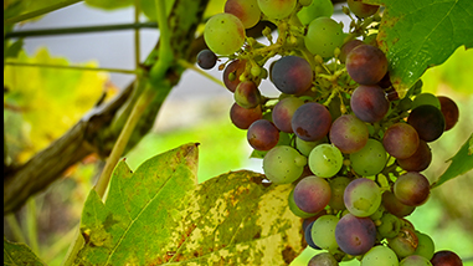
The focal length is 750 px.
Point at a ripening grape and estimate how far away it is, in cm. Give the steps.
Position in the image: (355, 234)
Endpoints: (335, 229), (375, 240)
Span in the image = √((375 − 335)² + (240 − 229)²) = 41 px
True span ≈ 1.4 cm
Distance = focal length × true span ÷ span in the image = 750 × 1.4 ÷ 41 = 25.6 cm
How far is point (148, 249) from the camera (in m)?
0.286
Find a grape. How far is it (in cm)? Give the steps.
Position in the image: (324, 36)
Endpoints: (312, 52), (334, 20)
Span in the image = √((334 − 312)² + (52 − 20)²) = 39 px
True span ≈ 1.3 cm
Distance = focal length × true span ÷ span in the image = 750 × 1.3 ÷ 39 = 25.0 cm
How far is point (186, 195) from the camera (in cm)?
28.3
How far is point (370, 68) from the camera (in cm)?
23.7
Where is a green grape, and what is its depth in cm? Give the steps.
Position in the image: (283, 164)
Endpoints: (263, 167), (306, 162)
Span in the image = √((306 − 263)² + (167 − 162)²) = 43 px
True span ≈ 1.5 cm
Distance = focal length × true span ÷ span in the image = 750 × 1.5 ÷ 43 = 26.2 cm
